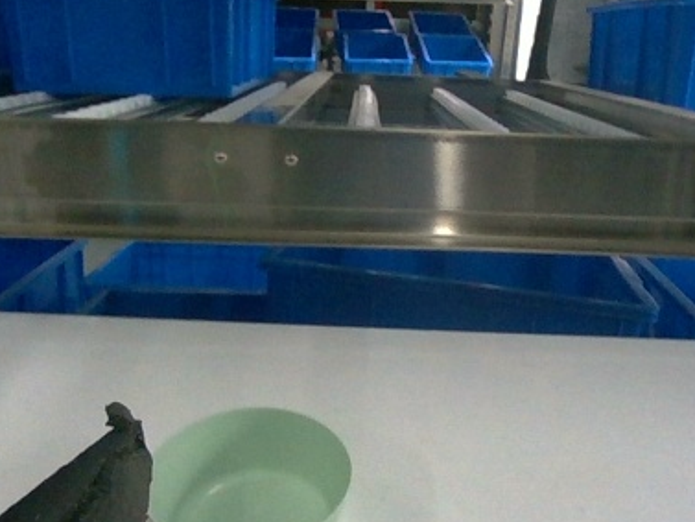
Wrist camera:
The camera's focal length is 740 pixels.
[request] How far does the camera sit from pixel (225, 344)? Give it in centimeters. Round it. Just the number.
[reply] 64
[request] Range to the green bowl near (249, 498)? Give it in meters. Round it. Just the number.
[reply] 0.46
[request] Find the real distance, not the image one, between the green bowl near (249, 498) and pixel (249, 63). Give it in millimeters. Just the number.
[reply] 857
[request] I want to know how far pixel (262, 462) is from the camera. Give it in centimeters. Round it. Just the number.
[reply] 48
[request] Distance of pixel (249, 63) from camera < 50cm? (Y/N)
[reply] N.
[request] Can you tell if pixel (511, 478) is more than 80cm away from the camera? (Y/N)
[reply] N.
